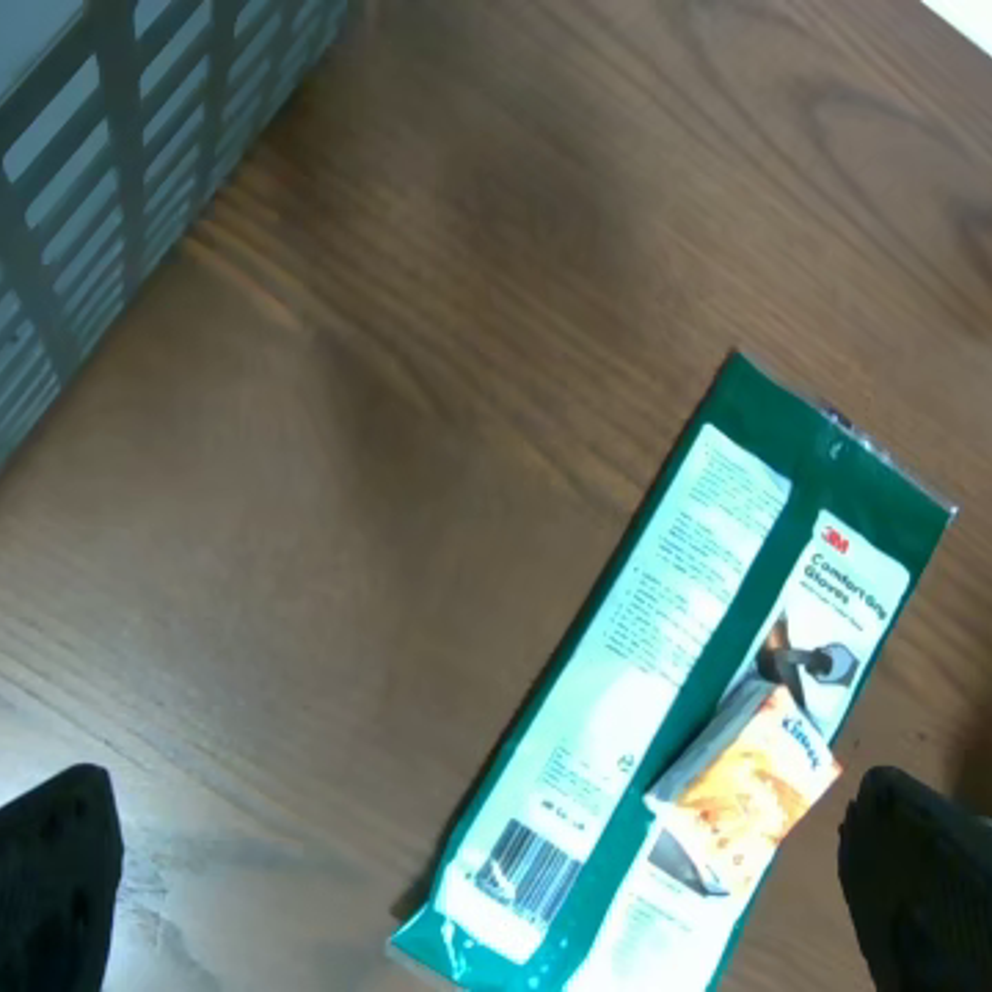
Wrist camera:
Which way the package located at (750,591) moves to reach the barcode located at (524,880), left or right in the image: left.
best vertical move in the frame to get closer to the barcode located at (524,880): down
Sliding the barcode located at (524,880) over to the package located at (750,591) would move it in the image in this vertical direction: up.
